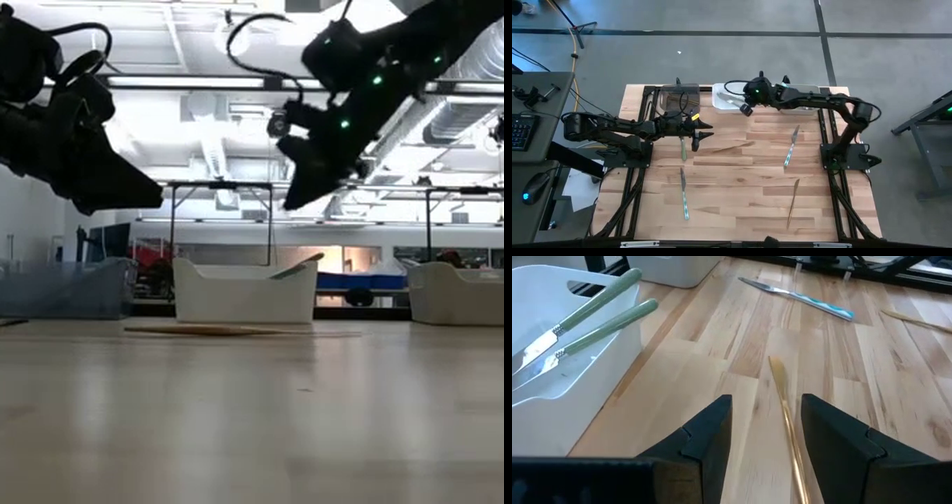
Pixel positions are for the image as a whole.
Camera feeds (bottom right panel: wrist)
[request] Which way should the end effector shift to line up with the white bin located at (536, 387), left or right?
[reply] left
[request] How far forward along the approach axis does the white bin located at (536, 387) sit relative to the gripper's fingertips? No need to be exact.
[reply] 14cm
